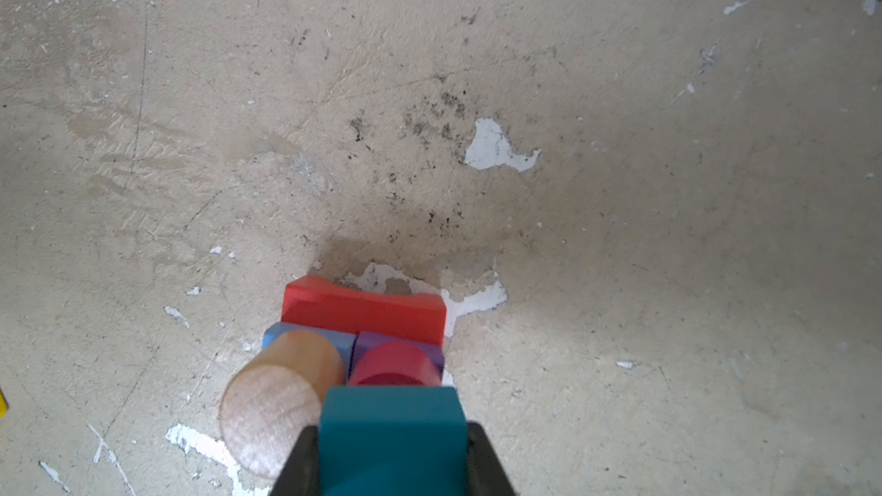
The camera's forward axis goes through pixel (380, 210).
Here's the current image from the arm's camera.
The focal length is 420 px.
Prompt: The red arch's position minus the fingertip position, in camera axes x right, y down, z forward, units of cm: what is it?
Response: (-0.6, -1.8, 5.6)

